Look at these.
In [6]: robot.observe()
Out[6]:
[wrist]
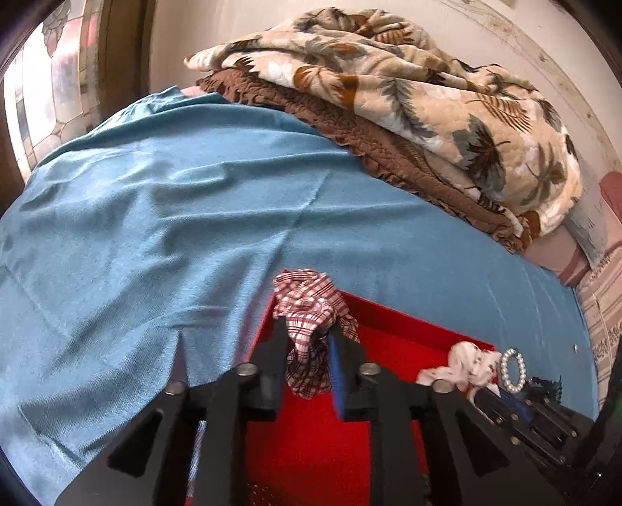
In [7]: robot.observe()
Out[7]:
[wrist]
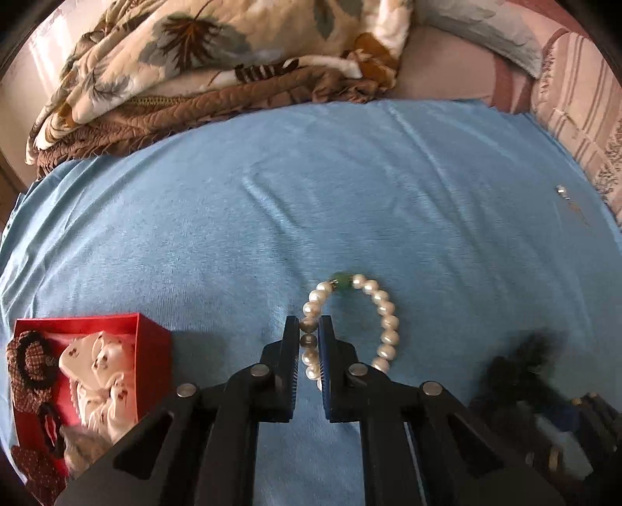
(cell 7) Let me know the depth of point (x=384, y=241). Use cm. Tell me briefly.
I'd say 16.7 centimeters.
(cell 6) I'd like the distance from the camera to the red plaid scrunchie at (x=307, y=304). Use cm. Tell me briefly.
Somewhere near 12.3 centimeters.
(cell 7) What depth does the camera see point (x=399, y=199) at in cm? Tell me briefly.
Roughly 18.5 centimeters.
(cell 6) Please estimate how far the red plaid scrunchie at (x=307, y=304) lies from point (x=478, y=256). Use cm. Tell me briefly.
Looks like 36.9 centimeters.
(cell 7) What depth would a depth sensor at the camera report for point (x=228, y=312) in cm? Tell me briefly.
It's 14.7 centimeters away.
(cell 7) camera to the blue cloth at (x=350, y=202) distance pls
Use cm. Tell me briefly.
The camera is 18.6 centimeters from the blue cloth at (x=350, y=202).
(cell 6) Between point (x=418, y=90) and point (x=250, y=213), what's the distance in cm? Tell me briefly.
It's about 35.5 centimeters.
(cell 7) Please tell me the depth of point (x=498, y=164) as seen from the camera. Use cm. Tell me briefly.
Approximately 21.1 centimeters.
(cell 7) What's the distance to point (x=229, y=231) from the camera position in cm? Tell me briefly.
Estimated at 17.8 centimeters.
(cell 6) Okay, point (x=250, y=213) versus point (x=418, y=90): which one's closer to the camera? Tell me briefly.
That would be point (x=250, y=213).
